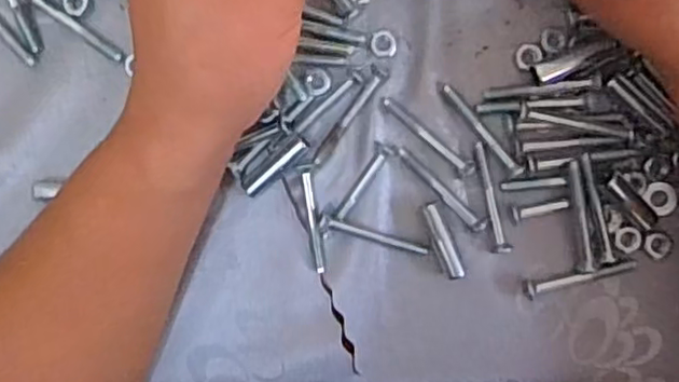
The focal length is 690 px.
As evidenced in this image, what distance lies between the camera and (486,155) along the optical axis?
0.344 m

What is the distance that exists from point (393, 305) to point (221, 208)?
0.101 m

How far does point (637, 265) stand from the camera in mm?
348

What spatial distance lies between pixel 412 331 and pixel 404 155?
0.296 ft

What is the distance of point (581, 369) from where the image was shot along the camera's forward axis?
352 mm

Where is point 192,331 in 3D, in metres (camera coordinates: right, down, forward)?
(-0.076, 0.073, 0.359)

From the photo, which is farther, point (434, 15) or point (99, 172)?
point (434, 15)

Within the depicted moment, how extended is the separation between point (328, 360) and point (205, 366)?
0.064m

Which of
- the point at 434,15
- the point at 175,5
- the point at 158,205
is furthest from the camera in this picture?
the point at 434,15

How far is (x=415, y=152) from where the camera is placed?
34.9 centimetres

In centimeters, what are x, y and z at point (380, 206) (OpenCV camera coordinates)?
(2.1, 0.8, 34.9)

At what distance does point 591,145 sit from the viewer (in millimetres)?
341

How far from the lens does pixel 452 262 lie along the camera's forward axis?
0.342 m

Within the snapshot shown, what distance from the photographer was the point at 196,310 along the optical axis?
0.359 metres

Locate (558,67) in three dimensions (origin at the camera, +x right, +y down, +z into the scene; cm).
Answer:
(10.4, -5.8, 32.8)

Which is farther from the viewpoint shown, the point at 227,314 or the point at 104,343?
the point at 227,314

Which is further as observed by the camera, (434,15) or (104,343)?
(434,15)

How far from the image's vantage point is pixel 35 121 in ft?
1.158

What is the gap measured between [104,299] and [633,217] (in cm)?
25.1

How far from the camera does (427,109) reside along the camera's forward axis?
13.61 inches

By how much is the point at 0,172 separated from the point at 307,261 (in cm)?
16.3

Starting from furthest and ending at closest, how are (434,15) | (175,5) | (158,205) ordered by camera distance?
(434,15) → (158,205) → (175,5)

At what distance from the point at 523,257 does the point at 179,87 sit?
0.191 meters
